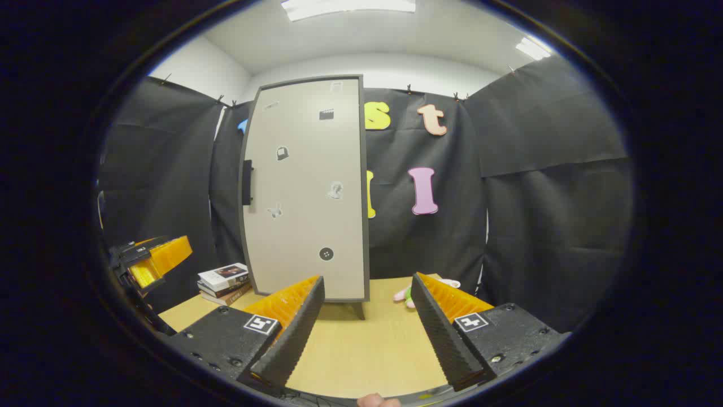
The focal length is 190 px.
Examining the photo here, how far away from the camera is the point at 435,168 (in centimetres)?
104.3

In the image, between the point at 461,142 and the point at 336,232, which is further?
the point at 461,142

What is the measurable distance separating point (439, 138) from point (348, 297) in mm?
1144

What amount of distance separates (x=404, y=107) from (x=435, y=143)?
0.370 metres

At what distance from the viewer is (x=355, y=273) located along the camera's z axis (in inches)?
18.92

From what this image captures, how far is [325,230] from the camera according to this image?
474 millimetres

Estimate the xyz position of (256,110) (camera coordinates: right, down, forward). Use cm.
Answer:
(-36.6, -37.9, 45.8)

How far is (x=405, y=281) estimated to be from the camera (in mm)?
833

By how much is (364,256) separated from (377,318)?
309 mm

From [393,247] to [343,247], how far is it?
0.684 m

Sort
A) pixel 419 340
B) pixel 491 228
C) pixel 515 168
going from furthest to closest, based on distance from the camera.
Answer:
pixel 491 228, pixel 515 168, pixel 419 340

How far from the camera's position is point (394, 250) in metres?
1.098

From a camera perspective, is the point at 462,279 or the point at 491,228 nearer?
the point at 491,228

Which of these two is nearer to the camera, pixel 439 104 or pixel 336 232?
pixel 336 232

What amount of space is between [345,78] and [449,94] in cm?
107.5

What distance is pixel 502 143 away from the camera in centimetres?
63.7

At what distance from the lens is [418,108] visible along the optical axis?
1.049m

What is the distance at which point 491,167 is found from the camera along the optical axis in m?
0.741

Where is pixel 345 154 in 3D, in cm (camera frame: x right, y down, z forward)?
(-4.7, -16.5, 47.0)

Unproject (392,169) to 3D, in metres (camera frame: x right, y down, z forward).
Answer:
(0.183, -0.268, 1.079)

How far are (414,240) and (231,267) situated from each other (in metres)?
1.054

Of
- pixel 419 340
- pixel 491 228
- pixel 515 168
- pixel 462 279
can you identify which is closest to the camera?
pixel 419 340

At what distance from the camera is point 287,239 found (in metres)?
0.470
